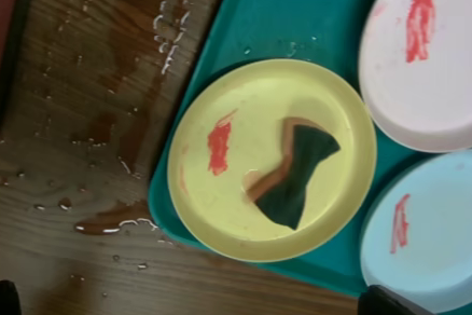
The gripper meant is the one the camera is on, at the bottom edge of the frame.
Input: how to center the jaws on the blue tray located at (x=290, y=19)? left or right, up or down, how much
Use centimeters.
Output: 8.3cm right, 6.2cm up
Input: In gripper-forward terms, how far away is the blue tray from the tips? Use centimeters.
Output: 24.4cm
